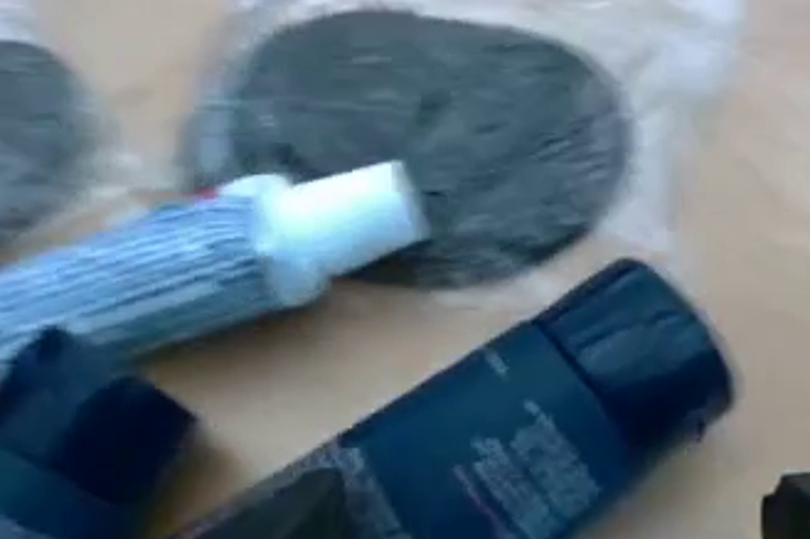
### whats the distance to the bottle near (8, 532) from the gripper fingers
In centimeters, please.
7.9

